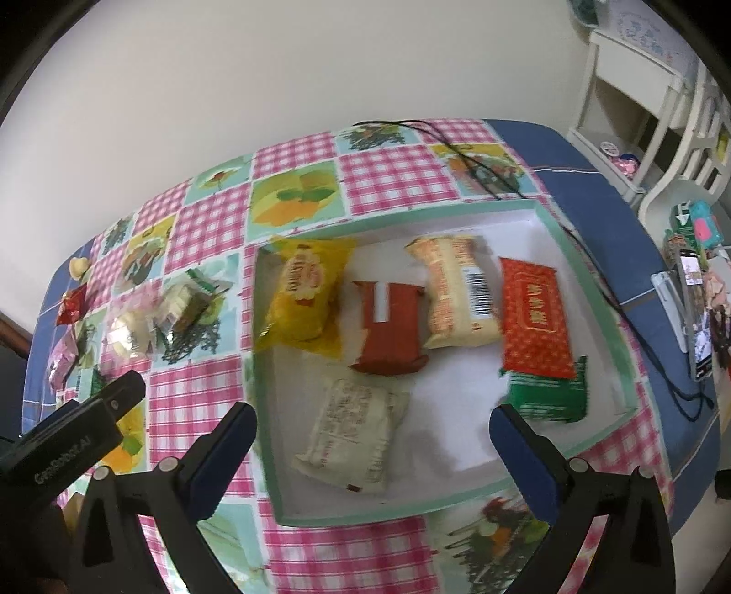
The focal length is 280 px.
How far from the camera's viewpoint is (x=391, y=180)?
0.983ft

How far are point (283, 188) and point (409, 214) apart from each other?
17.1 cm

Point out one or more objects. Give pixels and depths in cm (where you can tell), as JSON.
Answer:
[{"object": "yellow pack", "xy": [304, 297], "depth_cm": 19.2}, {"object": "cream pack", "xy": [457, 288], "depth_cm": 19.1}, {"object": "red pack", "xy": [535, 320], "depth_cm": 18.9}, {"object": "pale pack", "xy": [352, 425], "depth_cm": 17.7}, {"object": "phone", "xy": [697, 315]}, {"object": "shallow green-rimmed box", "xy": [590, 293], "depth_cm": 20.2}]

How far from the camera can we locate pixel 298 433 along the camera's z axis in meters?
0.195

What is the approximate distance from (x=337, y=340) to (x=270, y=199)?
0.683 feet

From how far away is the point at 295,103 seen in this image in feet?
1.065

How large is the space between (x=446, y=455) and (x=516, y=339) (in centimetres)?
9.7

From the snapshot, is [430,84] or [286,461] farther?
[430,84]

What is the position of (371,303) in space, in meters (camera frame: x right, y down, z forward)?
(0.001, -0.013, 0.207)

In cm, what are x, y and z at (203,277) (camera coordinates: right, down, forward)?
(-18.6, -4.9, 27.2)

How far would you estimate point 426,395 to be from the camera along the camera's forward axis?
19.9 centimetres

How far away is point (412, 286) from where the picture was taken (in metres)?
0.221

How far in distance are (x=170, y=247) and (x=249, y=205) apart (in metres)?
0.126

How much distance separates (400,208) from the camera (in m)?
0.282

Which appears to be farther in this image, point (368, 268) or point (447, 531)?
point (368, 268)

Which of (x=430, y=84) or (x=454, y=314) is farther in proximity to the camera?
(x=430, y=84)

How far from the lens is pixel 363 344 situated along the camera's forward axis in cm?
19.5

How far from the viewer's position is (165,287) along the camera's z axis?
27.3 cm
